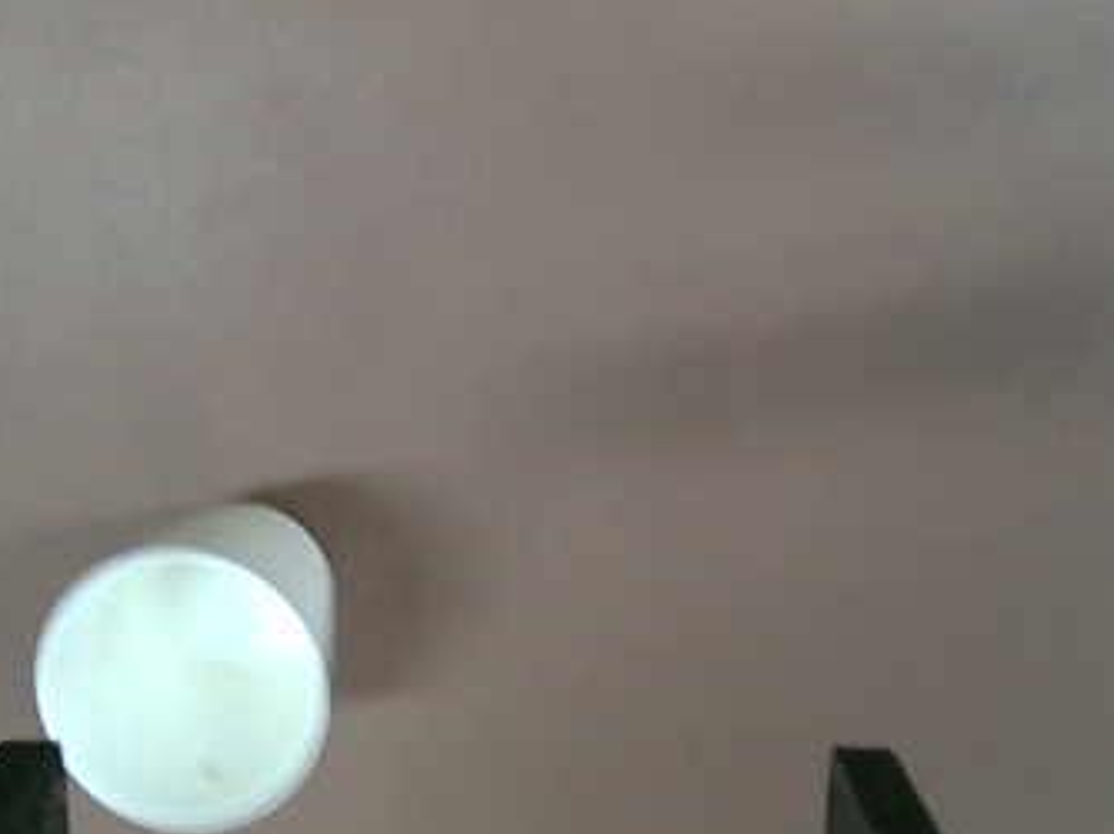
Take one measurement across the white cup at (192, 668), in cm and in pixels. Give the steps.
Real size ≈ 7.7 cm
Opposite edges: (35, 668), (328, 668)
Size in the image = 328 - 35 = 293 px
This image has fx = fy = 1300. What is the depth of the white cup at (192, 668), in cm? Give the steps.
Distance = focal length * real size / size in the image = 1300 * 7.7 / 293 = 34.2 cm
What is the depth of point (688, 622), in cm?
42.6
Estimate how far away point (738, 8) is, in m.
0.397
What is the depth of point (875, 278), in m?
0.410
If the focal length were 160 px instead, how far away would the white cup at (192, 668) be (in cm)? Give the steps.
Distance = focal length * real size / size in the image = 160 * 7.7 / 293 = 4.2 cm
